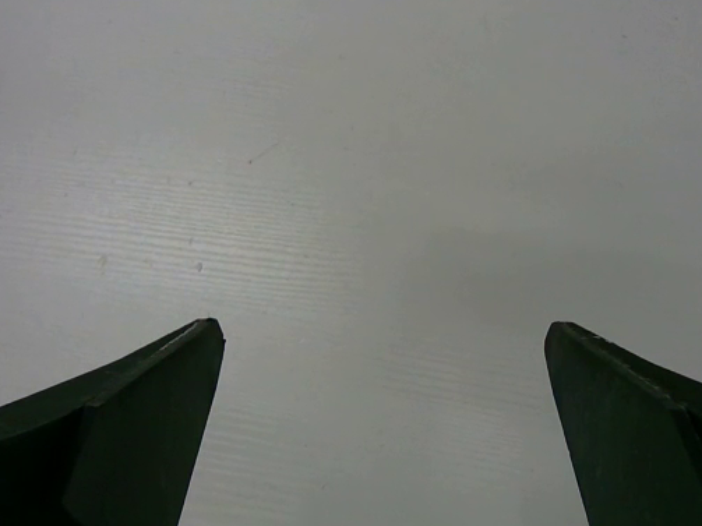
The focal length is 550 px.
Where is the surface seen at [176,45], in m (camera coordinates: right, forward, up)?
(-0.108, 0.343, 0.135)

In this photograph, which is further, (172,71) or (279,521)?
(172,71)

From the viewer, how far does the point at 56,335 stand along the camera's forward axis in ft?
0.957

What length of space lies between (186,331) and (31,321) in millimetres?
204

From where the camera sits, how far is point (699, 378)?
0.911 ft

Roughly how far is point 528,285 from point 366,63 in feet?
0.546

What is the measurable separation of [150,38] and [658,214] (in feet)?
1.062

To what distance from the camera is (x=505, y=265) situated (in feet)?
0.977

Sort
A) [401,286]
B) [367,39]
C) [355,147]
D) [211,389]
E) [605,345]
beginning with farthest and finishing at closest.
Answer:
[367,39] → [355,147] → [401,286] → [211,389] → [605,345]

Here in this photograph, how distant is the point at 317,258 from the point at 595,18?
240mm

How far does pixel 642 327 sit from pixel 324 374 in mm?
171

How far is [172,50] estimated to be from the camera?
0.342 metres

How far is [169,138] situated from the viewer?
32.5 centimetres

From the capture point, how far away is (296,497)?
267 mm

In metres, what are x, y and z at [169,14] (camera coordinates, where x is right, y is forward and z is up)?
(-0.115, 0.350, 0.157)

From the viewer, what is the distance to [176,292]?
0.297 meters

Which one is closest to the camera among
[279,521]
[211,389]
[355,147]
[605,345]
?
[605,345]

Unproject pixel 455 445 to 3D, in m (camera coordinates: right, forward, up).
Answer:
(0.052, 0.272, -0.091)

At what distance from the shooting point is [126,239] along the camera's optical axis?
307 millimetres

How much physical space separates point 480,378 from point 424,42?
8.20 inches

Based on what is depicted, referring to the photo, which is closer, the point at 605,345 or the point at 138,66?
the point at 605,345

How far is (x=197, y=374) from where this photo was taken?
0.135m

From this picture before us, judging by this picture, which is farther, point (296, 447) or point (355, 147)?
point (355, 147)
